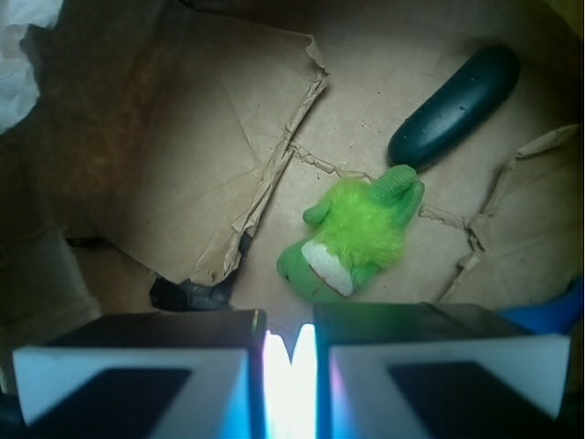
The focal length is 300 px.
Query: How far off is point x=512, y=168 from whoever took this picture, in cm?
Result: 12.7cm
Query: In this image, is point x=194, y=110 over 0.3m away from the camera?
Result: no
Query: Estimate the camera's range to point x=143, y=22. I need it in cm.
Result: 14.9cm
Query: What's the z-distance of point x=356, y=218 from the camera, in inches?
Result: 5.1in
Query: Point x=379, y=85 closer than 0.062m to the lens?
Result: no
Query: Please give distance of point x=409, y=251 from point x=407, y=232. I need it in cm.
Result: 0.9cm
